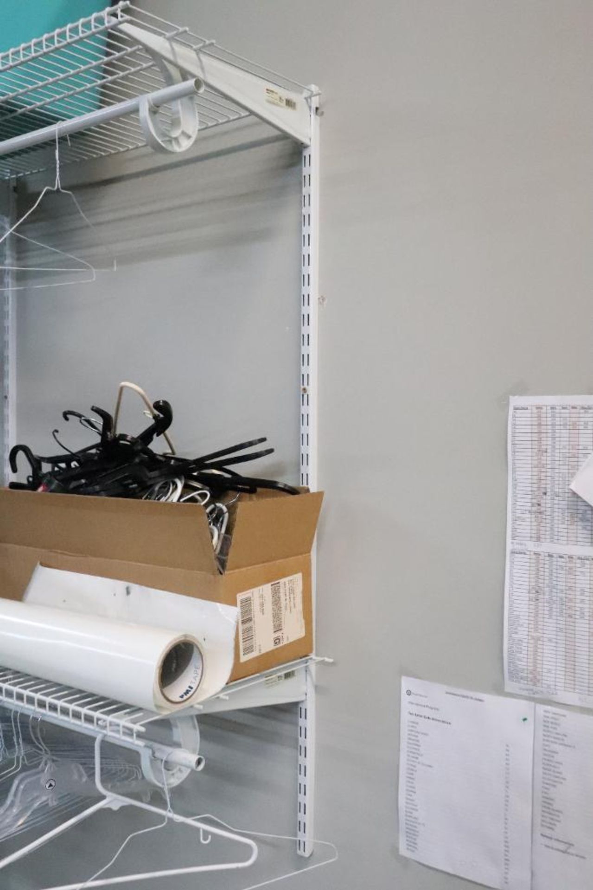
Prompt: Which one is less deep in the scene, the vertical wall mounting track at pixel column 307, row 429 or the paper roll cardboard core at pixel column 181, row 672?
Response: The paper roll cardboard core

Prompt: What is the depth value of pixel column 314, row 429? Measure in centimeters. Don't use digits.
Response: One hundred eighty-two centimetres

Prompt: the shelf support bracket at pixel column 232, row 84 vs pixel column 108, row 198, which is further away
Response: Pixel column 108, row 198

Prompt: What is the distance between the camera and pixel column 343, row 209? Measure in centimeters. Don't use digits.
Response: One hundred eighty centimetres

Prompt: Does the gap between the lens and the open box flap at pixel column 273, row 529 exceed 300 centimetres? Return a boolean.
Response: False

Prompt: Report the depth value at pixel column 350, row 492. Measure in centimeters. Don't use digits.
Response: One hundred seventy-nine centimetres

